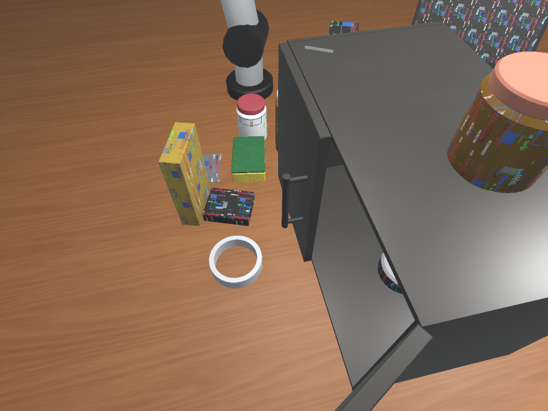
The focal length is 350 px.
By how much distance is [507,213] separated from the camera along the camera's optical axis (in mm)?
329

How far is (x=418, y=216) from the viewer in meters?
0.327

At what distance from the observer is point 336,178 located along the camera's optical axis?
74.4 centimetres

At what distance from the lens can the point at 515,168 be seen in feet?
1.016

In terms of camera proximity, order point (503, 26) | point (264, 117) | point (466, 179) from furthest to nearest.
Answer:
point (503, 26) > point (264, 117) > point (466, 179)

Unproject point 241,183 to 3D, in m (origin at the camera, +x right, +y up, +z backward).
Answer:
(-0.070, 0.048, -0.748)

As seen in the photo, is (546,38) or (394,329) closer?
(394,329)

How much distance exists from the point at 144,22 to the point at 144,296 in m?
1.001

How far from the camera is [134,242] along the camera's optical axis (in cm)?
66.0

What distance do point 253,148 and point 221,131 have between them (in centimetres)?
13.1

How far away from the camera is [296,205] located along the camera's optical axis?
59.9 centimetres

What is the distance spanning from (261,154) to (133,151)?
306 millimetres

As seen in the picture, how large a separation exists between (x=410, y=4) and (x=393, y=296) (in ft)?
3.730

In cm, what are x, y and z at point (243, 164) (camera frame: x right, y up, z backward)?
(-6.4, 8.5, -73.1)

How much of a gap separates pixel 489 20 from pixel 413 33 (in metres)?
0.609

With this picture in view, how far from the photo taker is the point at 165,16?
121.2 centimetres

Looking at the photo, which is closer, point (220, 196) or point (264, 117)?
point (220, 196)

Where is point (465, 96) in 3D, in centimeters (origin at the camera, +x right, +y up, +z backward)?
(24.0, 13.7, -43.8)

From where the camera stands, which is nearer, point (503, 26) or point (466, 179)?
point (466, 179)

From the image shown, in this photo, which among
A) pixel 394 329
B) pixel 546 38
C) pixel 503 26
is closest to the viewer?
pixel 394 329

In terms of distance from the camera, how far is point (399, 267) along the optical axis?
296 millimetres

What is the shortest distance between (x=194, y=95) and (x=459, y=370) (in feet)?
2.761

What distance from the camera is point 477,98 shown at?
0.311 meters
